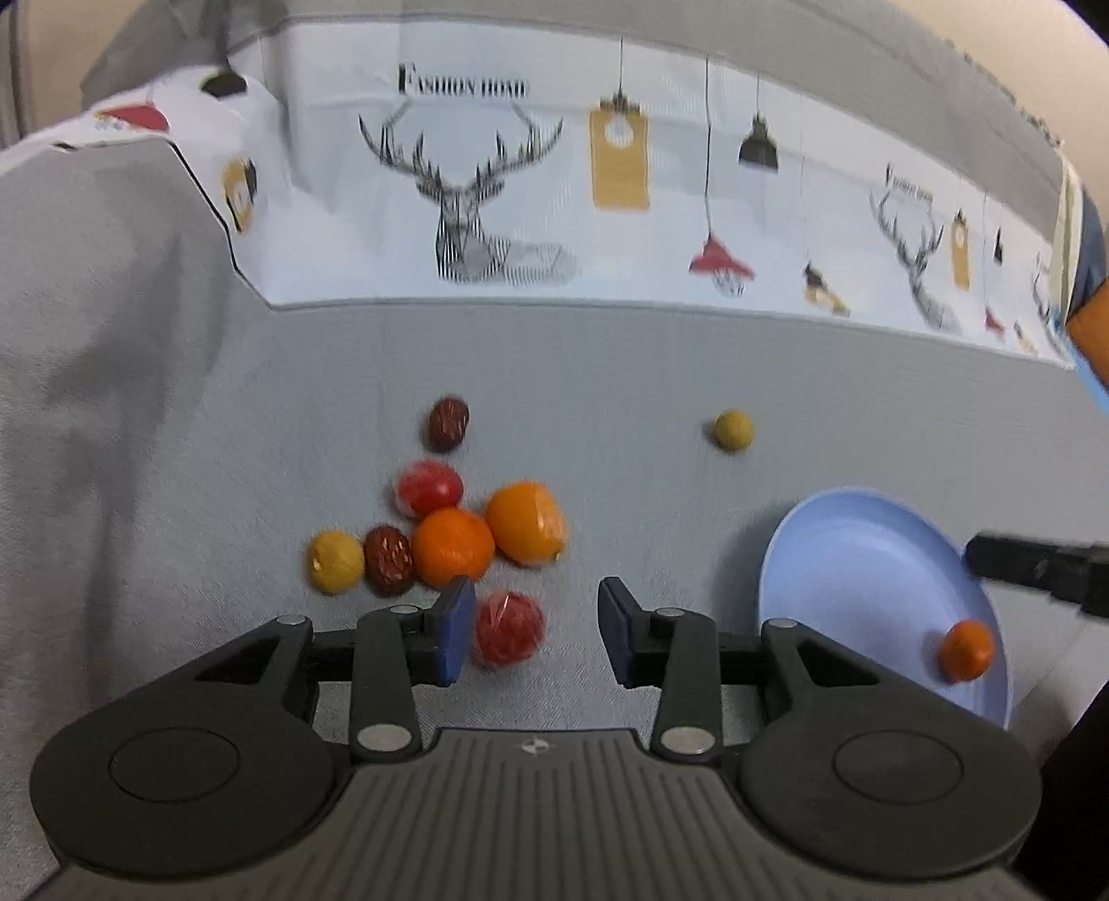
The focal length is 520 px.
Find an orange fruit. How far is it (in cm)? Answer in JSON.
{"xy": [452, 543], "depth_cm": 21.8}
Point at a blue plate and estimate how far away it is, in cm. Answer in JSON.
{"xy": [857, 567], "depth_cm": 26.6}
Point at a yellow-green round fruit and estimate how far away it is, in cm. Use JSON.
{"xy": [337, 558], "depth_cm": 20.6}
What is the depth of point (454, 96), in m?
0.391
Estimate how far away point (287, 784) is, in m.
0.047
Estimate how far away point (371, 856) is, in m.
0.039
